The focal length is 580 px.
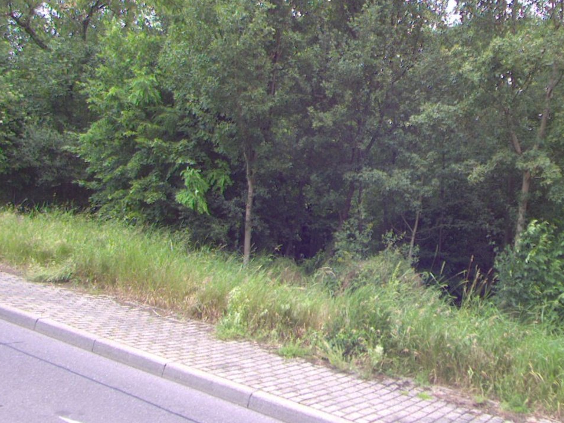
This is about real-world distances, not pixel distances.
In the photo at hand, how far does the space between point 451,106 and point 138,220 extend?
8325mm

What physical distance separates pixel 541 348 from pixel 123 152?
1396 cm

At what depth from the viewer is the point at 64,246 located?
30.1 ft

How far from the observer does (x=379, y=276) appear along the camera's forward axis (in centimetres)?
991

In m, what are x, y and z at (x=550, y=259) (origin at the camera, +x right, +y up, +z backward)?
(4.29, -0.74, -8.82)

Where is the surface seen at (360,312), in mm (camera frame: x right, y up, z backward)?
(828, -1026, -6033)

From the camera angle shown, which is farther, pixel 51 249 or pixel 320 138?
pixel 320 138

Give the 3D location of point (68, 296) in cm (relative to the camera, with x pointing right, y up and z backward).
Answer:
(-275, -108, -801)

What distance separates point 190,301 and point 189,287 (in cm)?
31

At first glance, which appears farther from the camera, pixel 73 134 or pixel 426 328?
pixel 73 134

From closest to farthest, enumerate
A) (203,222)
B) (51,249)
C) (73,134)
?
(51,249)
(203,222)
(73,134)

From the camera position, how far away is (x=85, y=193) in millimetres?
19725

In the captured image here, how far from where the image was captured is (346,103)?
12.1m

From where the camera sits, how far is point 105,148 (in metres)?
15.5

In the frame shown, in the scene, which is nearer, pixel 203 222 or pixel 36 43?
pixel 203 222

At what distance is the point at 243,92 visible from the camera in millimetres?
12043

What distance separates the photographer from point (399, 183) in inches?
431

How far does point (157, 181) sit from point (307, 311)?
27.7 feet

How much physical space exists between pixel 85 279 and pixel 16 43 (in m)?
17.1

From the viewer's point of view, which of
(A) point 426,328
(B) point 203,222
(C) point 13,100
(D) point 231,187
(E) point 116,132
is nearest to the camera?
(A) point 426,328

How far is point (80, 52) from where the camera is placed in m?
19.2

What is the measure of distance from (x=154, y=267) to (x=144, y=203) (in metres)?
7.46

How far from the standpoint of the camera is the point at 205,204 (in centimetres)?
1278
